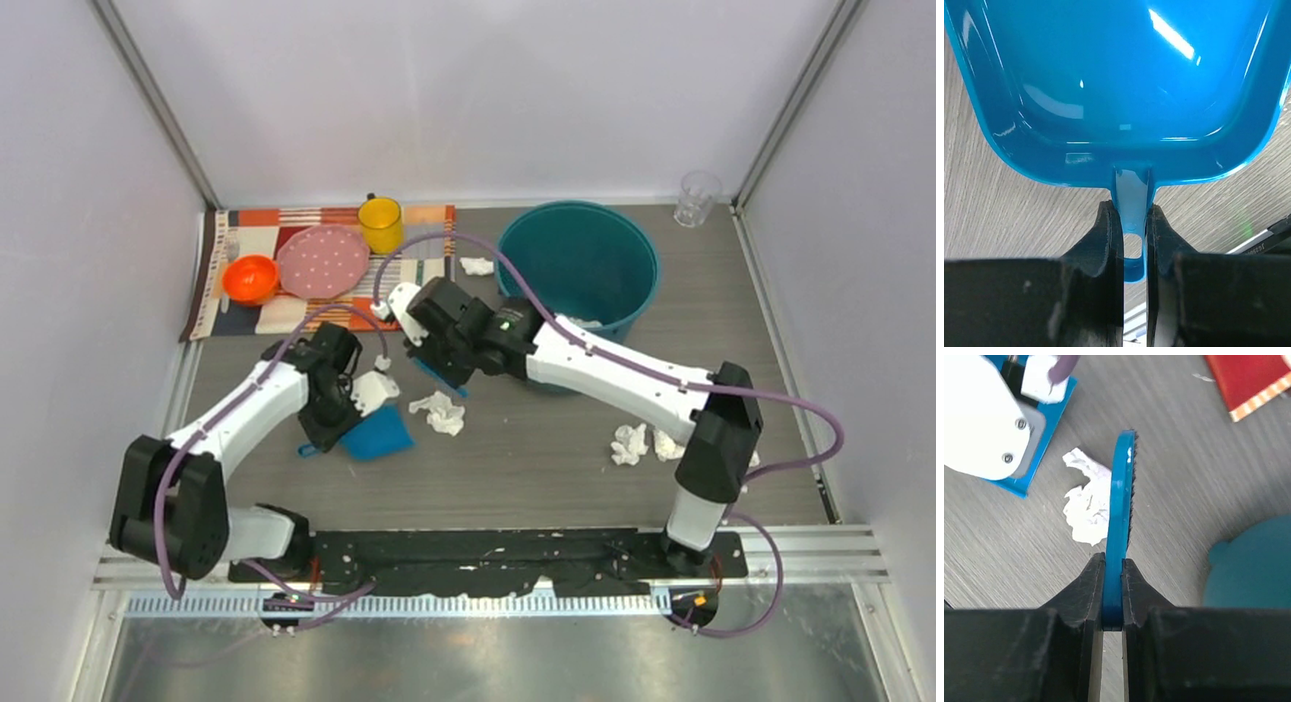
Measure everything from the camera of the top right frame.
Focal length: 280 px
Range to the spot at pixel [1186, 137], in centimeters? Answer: roughly 13.2 cm
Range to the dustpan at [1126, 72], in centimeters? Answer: roughly 12.2 cm
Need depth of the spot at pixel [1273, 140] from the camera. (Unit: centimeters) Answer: roughly 15.9 cm
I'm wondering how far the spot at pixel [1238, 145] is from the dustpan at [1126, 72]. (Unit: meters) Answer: roughly 0.057 m
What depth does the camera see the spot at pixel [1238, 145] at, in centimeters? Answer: roughly 11.8 cm
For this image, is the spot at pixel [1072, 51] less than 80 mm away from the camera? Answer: no
